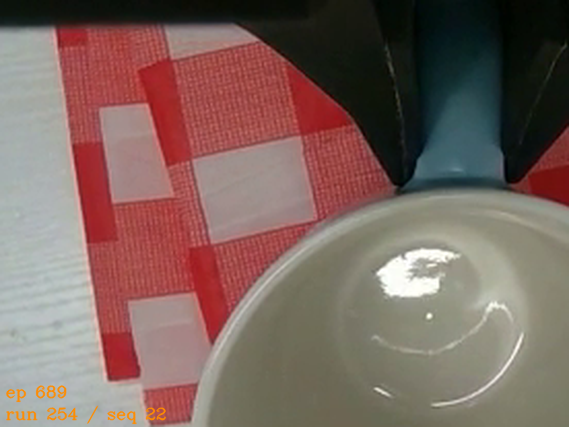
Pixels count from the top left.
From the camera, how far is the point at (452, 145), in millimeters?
126
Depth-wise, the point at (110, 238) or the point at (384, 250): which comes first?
point at (384, 250)
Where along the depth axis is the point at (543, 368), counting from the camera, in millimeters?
166
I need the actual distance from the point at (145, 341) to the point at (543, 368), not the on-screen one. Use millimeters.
134
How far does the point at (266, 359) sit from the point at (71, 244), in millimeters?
129
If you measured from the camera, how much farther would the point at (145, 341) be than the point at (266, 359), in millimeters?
106
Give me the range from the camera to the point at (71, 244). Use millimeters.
265
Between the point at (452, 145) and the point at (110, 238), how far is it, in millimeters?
154
